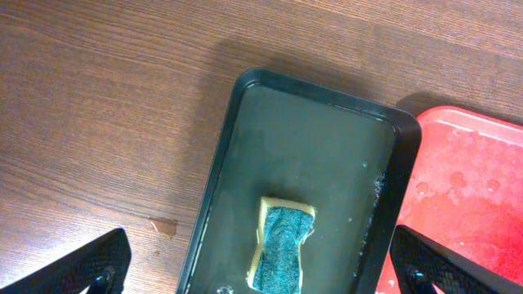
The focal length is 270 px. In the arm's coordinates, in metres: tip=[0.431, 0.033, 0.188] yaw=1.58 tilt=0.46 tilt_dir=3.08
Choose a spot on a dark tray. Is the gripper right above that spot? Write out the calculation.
Dark tray: pixel (351, 160)
Going straight down, the gripper lands at: (255, 178)
Gap right in the image ≈ 0.106 m
Gap up in the image ≈ 0.020 m
Image right, in the arm's axes = (cos(yaw), sin(yaw)) = (cos(1.58), sin(1.58)) = (-0.009, 1.000)
Image up, in the arm's axes = (-sin(yaw), cos(yaw)) = (-1.000, -0.009)
Move = gap right * image right + gap up * image up = 0.106 * (-0.009, 1.000) + 0.020 * (-1.000, -0.009) = (-0.021, 0.106) m
New position = tip + move = (0.431, 0.033) + (-0.021, 0.106) = (0.410, 0.139) m
Distance to move = sqrt((-0.021)^2 + 0.106^2) = 0.108 m
Lined up (within 0.02 m)? 0.108 >= 0.02, so no
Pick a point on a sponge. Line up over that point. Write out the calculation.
Sponge: pixel (274, 276)
Going straight down, the gripper lands at: (255, 178)
Gap right in the image ≈ 0.020 m
Gap up in the image ≈ -0.095 m
Image right, in the arm's axes = (cos(yaw), sin(yaw)) = (cos(1.58), sin(1.58)) = (-0.009, 1.000)
Image up, in the arm's axes = (-sin(yaw), cos(yaw)) = (-1.000, -0.009)
Move = gap right * image right + gap up * image up = 0.020 * (-0.009, 1.000) + (-0.095) * (-1.000, -0.009) = (0.095, 0.021) m
New position = tip + move = (0.431, 0.033) + (0.095, 0.021) = (0.526, 0.054) m
Distance to move = sqrt(0.095^2 + 0.021^2) = 0.097 m
Already lined up (within 0.02 m)? 0.097 >= 0.02, so no
